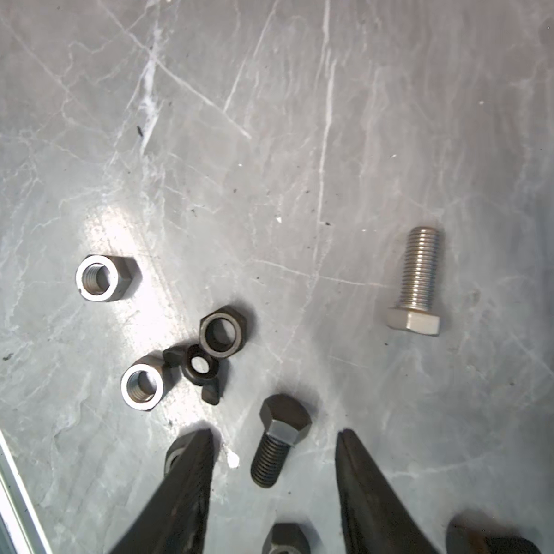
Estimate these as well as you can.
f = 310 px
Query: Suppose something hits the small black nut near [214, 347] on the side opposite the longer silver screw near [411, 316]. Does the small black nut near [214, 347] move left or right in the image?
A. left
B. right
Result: B
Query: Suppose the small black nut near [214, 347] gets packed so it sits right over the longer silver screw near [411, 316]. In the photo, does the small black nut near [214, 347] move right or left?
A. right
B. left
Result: A
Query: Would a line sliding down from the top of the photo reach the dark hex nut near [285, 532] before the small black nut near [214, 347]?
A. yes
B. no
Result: B
